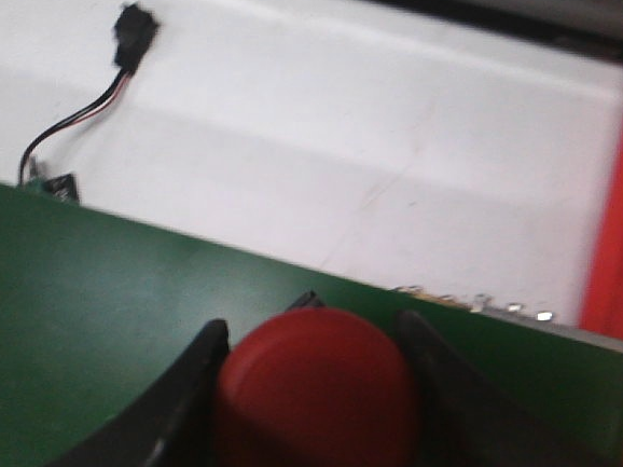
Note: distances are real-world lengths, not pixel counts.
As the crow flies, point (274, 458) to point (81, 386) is 182 millimetres.
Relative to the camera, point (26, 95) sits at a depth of 332 millimetres.
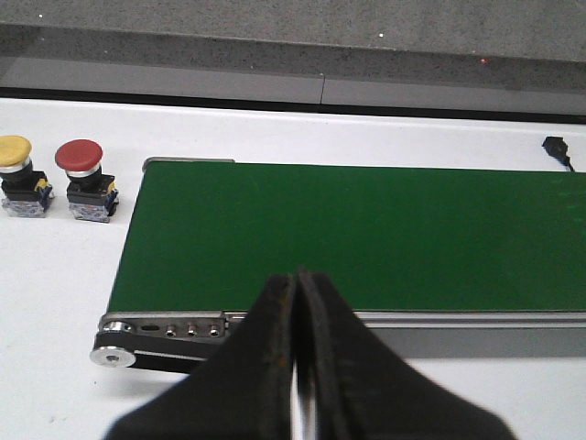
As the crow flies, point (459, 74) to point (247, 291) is 392 millimetres.
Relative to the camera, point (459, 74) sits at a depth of 546 millimetres.
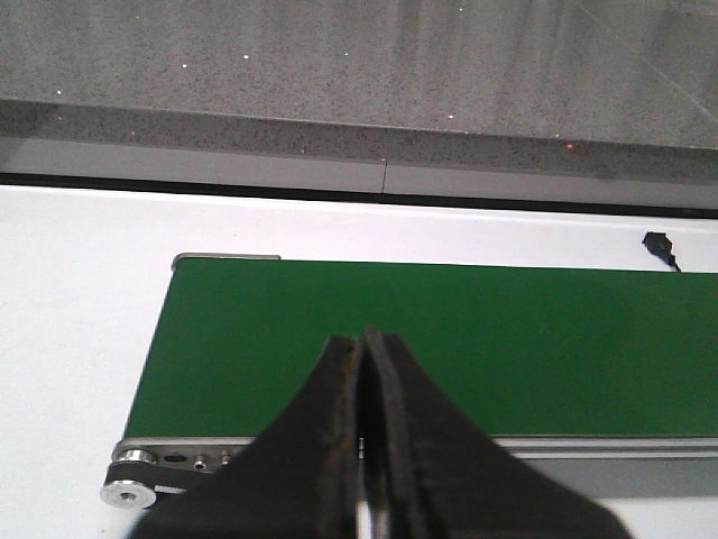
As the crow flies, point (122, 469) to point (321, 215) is 348 millimetres.
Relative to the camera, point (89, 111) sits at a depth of 533 millimetres.
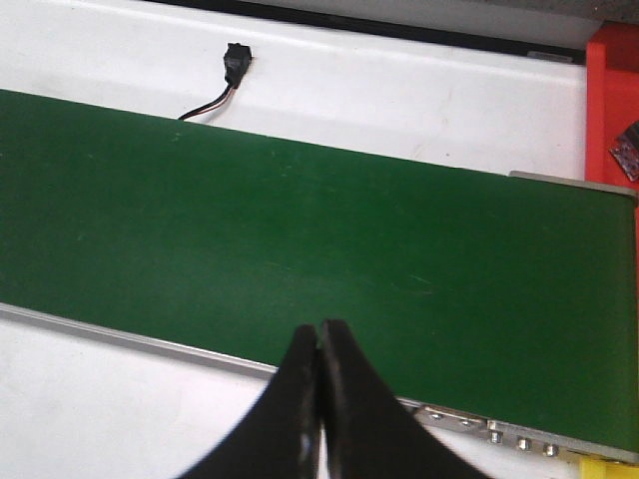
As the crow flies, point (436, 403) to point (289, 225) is 132 millimetres.
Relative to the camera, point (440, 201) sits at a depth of 308 millimetres.
